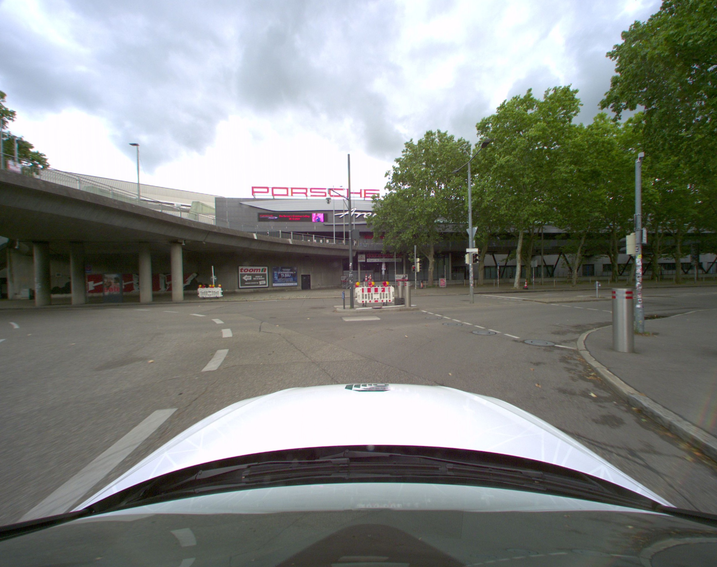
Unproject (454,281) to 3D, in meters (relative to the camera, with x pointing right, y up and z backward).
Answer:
(14.19, -0.02, -42.04)

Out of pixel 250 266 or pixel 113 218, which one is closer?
pixel 113 218

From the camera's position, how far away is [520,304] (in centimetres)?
1480

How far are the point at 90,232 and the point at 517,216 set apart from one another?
34.2 metres

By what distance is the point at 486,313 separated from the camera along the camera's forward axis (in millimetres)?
11814

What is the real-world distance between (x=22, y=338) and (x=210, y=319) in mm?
4956

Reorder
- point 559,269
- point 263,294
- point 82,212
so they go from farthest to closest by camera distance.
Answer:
point 559,269 → point 263,294 → point 82,212

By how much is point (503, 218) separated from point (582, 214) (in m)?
6.34

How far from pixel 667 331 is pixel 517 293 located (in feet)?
62.3

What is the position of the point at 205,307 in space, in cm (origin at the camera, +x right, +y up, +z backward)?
(-1042, -166, -1774)

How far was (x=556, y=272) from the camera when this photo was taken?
192 feet

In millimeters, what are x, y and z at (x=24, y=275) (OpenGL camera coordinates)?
(-36687, 648, -29061)

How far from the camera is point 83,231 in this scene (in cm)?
1873

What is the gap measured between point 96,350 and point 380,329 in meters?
7.24

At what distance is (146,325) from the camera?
9.87 metres

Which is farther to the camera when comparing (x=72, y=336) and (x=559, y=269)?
(x=559, y=269)

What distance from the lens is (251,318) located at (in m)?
11.4

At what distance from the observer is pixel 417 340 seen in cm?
700

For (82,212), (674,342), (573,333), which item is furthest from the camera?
(82,212)

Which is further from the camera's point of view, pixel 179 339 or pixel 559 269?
pixel 559 269

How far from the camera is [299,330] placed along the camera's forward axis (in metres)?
8.39

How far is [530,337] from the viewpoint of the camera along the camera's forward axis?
7225 millimetres

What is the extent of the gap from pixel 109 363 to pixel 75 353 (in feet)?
5.54
